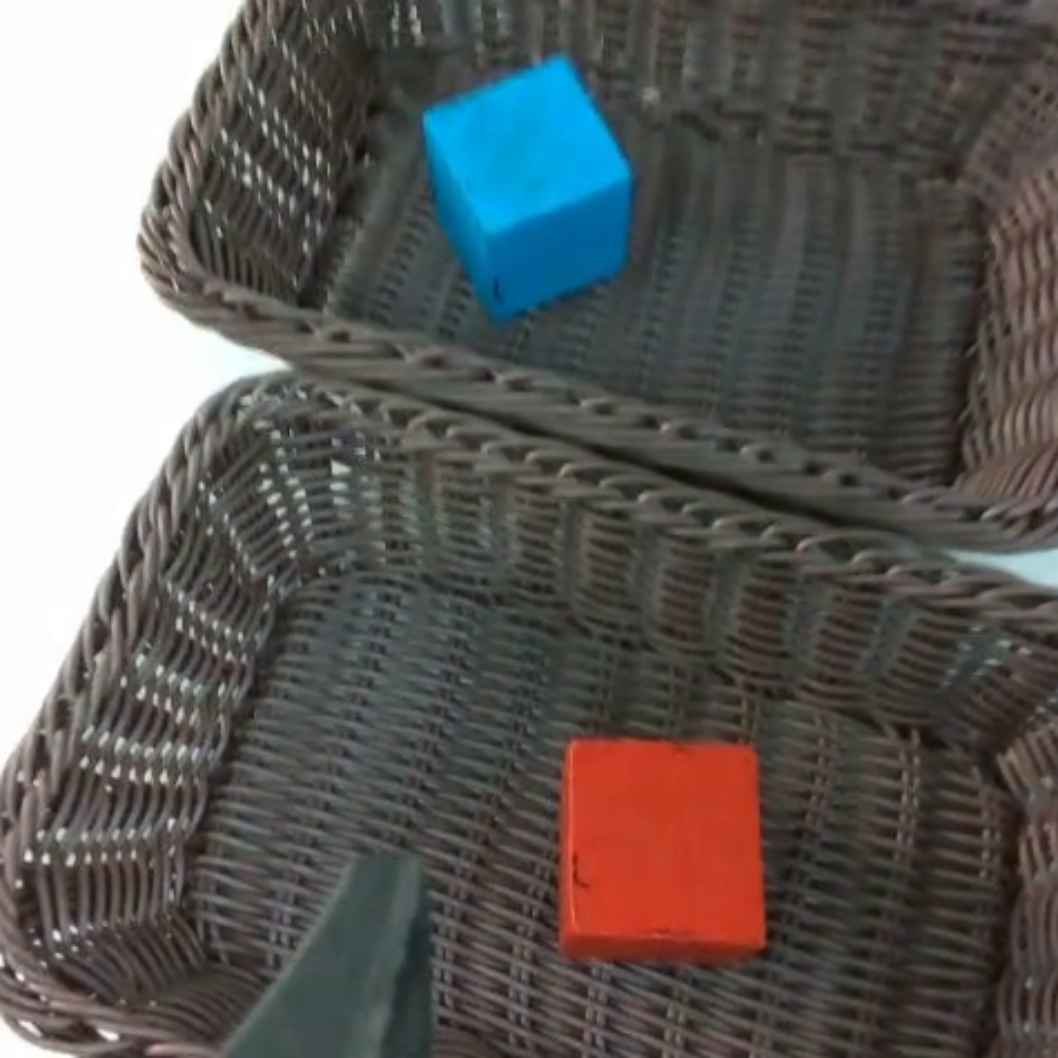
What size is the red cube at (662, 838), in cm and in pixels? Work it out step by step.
Physical span ≈ 5.6 cm
Endpoints: (662, 740), (662, 961)
Span in pixels = 961 - 740 = 221 px
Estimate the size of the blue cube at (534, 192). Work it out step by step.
Physical span ≈ 6.9 cm
Endpoints: (490, 84), (575, 290)
Span in pixels = √((575 - 490)² + (290 - 84)²) = 223 px
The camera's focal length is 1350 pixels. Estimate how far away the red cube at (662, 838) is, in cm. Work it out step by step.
Depth = focal length × physical span / span in pixels = 1350 × 5.6 / 221 = 34.2 cm
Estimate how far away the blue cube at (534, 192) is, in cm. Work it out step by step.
Depth = focal length × physical span / span in pixels = 1350 × 6.9 / 223 = 41.8 cm
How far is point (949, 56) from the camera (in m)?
0.439
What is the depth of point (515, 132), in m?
0.416
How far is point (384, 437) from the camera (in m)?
0.392
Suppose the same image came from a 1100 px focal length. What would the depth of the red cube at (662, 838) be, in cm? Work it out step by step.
Depth = focal length × physical span / span in pixels = 1100 × 5.6 / 221 = 27.9 cm
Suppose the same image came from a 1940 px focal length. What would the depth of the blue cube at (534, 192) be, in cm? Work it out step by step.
Depth = focal length × physical span / span in pixels = 1940 × 6.9 / 223 = 60.0 cm
